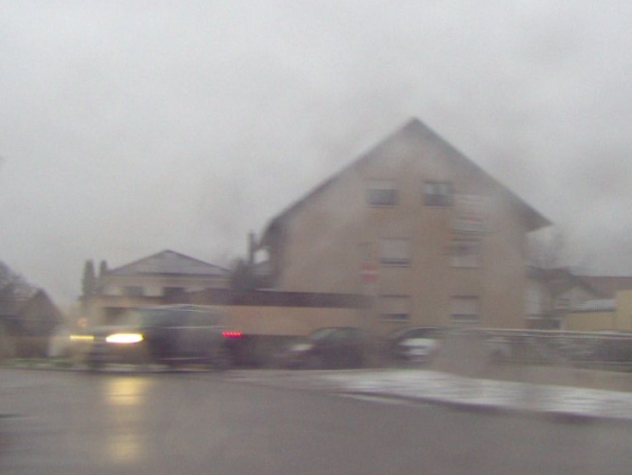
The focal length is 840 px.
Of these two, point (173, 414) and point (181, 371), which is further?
point (181, 371)

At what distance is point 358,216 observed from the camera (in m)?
41.9

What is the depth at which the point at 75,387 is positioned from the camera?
14030 mm

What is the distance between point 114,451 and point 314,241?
110ft

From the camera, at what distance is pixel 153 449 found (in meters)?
8.19

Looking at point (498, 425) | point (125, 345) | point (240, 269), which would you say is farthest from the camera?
point (240, 269)

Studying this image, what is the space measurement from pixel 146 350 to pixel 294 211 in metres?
22.4

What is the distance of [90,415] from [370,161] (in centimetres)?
3258

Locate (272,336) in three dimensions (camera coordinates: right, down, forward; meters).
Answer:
(-1.60, 3.40, 30.11)

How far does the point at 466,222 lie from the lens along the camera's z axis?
13901 millimetres

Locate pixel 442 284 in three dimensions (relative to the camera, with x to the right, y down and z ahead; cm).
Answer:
(615, 228, 4218)

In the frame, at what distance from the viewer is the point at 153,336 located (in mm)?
19667

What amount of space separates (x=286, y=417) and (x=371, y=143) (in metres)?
32.0

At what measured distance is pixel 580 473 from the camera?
25.4ft

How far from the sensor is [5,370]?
56.2 feet

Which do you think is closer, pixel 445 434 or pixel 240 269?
pixel 445 434

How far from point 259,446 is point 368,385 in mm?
6108

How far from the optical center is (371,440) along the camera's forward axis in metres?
9.27

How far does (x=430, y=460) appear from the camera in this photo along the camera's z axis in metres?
8.07

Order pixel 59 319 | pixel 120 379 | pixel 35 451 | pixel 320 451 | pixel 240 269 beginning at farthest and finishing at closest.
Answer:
pixel 59 319, pixel 240 269, pixel 120 379, pixel 320 451, pixel 35 451

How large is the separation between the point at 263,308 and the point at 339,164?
12.1 metres

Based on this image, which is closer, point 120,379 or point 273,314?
point 120,379

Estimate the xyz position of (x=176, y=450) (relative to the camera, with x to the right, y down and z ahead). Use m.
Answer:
(-1.40, 2.04, 8.21)
